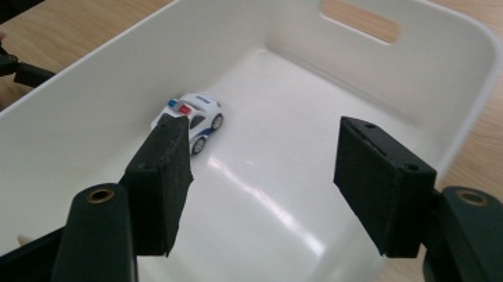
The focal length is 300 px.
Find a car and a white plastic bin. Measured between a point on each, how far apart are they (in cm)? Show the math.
Car: pixel (194, 105), depth ≈ 26.0 cm
White plastic bin: pixel (245, 42), depth ≈ 30.0 cm
Gap across the image ≈ 7.8 cm
Depth gap = 30.0 − 26.0 = 4.0 cm
Distance = √(gap across the image² + depth gap²) = √(7.8² + 4.0²) = 8.8 cm
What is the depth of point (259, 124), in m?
0.268
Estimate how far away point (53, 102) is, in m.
0.195
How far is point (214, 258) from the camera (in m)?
0.208
